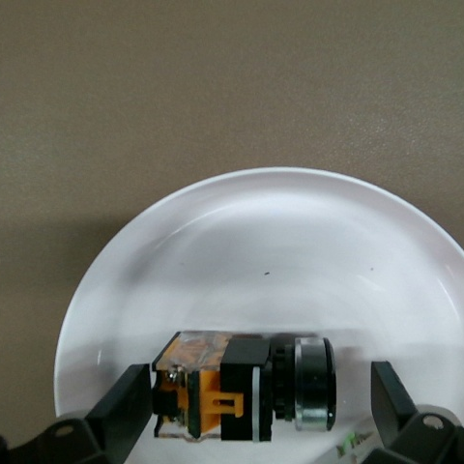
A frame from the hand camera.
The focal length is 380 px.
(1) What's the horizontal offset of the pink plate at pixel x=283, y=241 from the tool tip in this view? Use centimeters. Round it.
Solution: Right 1 centimetre
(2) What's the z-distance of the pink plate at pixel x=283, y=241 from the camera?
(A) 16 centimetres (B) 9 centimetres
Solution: A
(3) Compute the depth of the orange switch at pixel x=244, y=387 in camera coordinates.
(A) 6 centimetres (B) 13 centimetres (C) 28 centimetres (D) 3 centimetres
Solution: B
